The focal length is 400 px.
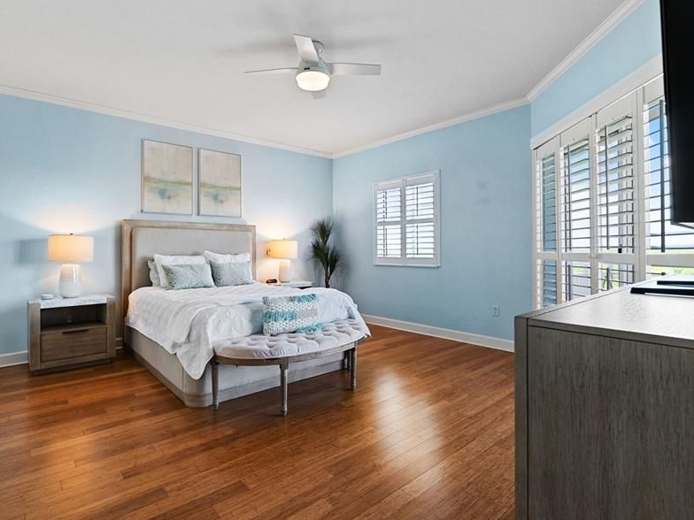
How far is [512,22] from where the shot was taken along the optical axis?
2670 mm

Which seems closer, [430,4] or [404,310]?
[430,4]

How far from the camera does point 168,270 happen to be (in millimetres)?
4100

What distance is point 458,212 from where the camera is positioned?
473 centimetres

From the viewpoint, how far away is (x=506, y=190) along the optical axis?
4.25m

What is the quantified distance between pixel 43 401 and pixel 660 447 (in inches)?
143

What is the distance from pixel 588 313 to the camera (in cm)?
71

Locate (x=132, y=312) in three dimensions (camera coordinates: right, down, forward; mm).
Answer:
(-2197, 534, 4022)

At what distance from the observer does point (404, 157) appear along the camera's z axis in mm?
5338

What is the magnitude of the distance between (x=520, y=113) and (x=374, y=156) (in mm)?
2164

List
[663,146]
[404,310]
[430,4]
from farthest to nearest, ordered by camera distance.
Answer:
[404,310] > [430,4] > [663,146]

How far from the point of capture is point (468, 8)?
2.50 meters

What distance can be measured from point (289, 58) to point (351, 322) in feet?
7.44

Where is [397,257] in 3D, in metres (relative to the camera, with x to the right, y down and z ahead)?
(0.70, -0.04, 5.49)

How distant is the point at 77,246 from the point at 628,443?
4236mm

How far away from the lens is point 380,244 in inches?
225

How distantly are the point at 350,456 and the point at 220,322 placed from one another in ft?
4.28

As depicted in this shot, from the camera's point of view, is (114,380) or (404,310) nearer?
(114,380)

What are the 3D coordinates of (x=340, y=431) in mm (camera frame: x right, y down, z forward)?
(-43, 1046, 2465)

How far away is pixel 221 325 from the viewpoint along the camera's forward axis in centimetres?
285

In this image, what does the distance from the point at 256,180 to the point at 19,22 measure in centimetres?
308

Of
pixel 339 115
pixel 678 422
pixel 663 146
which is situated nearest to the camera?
pixel 678 422

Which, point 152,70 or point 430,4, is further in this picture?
point 152,70
